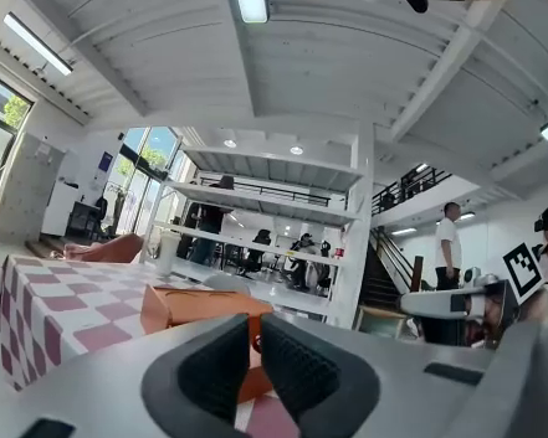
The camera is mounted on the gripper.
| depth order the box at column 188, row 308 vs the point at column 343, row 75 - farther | point at column 343, row 75 |
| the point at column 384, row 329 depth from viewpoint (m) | 1.3 |
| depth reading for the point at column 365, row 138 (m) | 2.2 |
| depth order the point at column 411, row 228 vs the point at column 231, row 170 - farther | point at column 411, row 228 |
